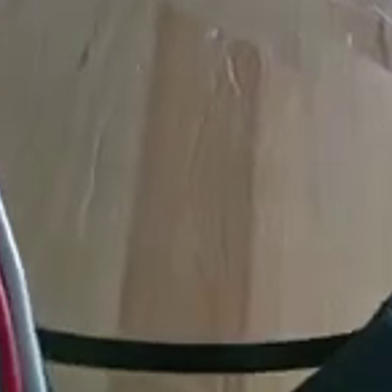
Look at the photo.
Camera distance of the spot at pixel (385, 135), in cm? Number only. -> 23.6
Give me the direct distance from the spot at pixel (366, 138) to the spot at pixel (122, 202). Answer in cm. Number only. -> 8.2
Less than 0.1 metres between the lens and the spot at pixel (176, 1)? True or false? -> false
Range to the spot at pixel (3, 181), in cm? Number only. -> 16.0
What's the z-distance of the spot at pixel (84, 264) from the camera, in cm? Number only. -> 16.4
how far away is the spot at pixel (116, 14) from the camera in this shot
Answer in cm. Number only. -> 18.9
